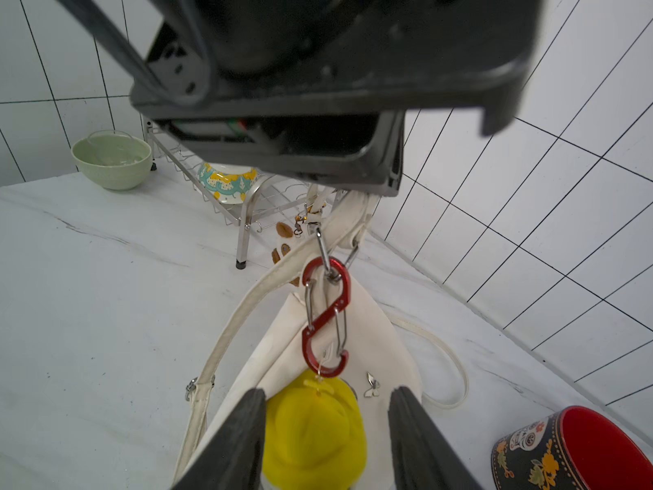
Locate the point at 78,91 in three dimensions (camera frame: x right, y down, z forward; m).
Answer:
(-0.458, -0.265, 0.510)

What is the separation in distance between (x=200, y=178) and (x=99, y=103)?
0.281 meters

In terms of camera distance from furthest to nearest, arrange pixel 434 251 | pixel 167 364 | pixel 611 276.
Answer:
pixel 434 251, pixel 611 276, pixel 167 364

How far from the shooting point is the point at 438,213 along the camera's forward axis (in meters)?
0.547

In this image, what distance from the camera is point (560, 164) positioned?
0.400 metres

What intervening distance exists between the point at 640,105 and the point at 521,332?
360 mm

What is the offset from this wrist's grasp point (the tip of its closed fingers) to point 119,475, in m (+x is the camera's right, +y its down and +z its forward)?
(-0.195, 0.151, 0.163)

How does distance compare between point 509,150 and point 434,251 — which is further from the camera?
point 434,251

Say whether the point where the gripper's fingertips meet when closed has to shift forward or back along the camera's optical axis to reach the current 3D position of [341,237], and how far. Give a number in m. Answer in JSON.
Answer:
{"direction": "forward", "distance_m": 0.028}

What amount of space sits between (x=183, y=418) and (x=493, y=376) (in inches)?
17.57

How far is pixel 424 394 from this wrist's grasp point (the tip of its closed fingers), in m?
0.354

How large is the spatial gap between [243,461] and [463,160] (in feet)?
1.732

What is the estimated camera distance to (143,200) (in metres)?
0.517

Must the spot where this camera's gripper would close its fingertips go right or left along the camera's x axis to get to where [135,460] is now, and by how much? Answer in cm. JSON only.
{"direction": "left", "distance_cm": 18.8}

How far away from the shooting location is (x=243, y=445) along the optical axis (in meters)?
0.070

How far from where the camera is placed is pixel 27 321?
328 mm

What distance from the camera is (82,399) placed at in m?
0.290

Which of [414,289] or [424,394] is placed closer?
[424,394]

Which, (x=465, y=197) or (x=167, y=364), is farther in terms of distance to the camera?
(x=465, y=197)

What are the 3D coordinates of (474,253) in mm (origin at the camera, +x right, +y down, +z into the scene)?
(283, 15, 523)

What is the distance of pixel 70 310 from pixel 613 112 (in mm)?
734

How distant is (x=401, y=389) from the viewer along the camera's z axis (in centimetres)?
9.1

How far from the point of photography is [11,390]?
0.922 ft

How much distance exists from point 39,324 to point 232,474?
41.9cm

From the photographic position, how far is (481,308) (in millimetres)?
547

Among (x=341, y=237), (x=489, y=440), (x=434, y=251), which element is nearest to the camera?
(x=341, y=237)

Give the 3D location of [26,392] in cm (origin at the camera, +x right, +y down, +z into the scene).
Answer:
(-30.9, 14.1, 28.3)
